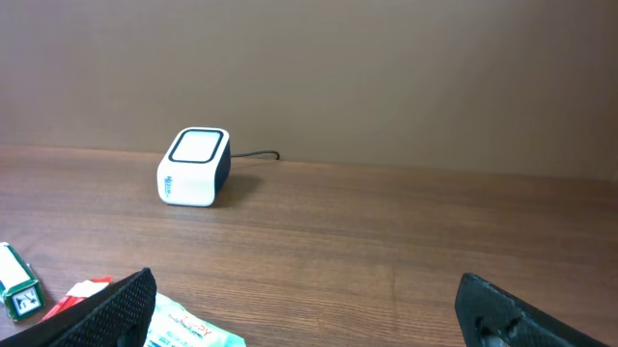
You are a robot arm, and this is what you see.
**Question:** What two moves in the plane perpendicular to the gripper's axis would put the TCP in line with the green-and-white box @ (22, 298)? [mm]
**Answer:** 263 mm left, 155 mm down

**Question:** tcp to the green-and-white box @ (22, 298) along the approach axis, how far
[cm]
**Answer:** roughly 13.9 cm

